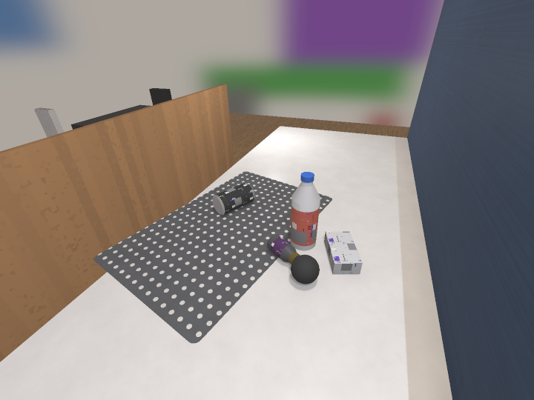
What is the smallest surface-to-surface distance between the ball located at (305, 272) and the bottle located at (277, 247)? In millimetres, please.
5
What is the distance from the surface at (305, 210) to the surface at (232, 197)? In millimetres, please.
269
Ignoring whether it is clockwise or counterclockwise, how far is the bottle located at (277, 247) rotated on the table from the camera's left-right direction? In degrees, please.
52
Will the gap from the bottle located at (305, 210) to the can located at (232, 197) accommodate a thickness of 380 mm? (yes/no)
no
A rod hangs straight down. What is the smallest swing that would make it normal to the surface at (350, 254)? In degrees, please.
0
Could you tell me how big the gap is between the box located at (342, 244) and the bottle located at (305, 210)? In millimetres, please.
22
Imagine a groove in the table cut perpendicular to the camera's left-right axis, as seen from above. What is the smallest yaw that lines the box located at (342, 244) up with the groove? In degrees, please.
1
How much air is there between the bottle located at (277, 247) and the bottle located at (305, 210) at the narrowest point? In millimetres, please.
21
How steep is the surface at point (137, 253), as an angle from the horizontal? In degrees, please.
0
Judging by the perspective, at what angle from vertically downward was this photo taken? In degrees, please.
58
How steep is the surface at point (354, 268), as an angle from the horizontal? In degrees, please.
90
